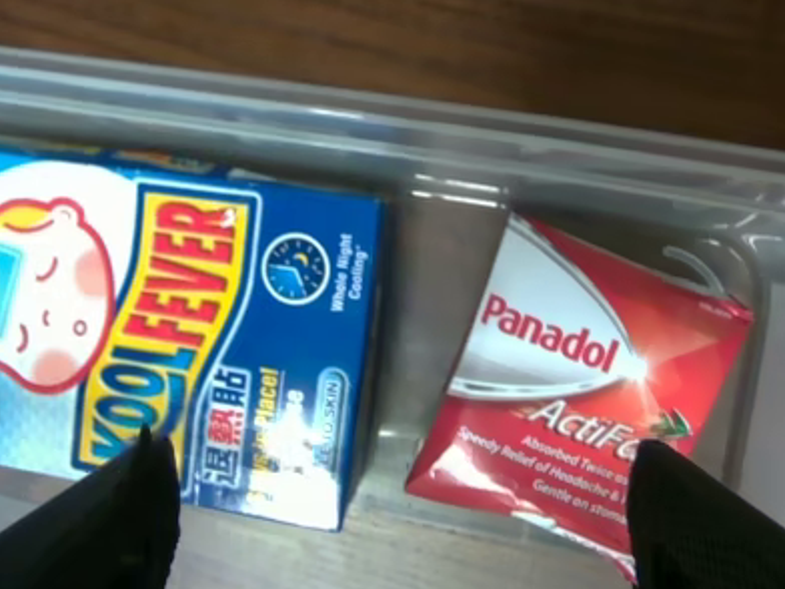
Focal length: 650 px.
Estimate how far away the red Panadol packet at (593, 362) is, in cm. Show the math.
Actual size ~ 8.0 cm
Edges: (532, 521), (632, 265)
Size in pixels = sqrt((632 - 532)**2 + (521 - 265)**2) = 275 px
Depth = focal length * actual size / size in pixels = 650 * 8.0 / 275 = 18.9 cm
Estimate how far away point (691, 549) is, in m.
0.076
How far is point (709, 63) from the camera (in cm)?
21.1
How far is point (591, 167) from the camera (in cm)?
21.1
